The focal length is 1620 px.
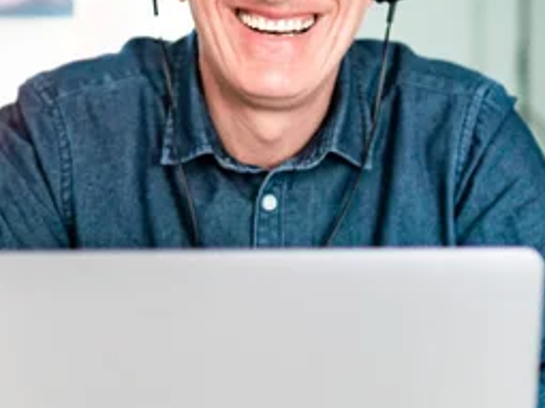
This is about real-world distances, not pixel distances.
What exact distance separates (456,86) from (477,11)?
3.44 meters

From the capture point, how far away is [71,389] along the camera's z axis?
0.87 metres

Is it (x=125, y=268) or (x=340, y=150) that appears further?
(x=340, y=150)

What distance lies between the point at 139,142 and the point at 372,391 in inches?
31.4

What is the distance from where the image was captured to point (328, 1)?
1585 millimetres

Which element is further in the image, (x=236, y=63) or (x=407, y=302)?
(x=236, y=63)

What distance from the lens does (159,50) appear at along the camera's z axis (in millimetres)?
1704

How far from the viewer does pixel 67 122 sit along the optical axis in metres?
1.62

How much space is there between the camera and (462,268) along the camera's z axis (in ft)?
2.87

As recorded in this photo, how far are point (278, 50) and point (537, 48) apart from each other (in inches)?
138

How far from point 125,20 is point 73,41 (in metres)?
0.19

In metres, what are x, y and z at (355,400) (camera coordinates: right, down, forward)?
(0.04, 0.11, 0.88)

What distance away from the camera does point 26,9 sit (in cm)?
520

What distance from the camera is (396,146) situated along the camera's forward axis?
162 cm

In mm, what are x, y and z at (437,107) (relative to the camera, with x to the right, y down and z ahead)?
(163, -96, 1638)

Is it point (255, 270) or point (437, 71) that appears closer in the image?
point (255, 270)

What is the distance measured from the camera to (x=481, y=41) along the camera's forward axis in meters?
5.03

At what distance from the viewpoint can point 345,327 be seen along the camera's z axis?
0.87 meters

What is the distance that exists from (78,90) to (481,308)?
837 millimetres

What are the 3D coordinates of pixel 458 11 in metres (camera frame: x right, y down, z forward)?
(0.56, -0.58, 5.00)

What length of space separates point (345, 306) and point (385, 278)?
0.03m
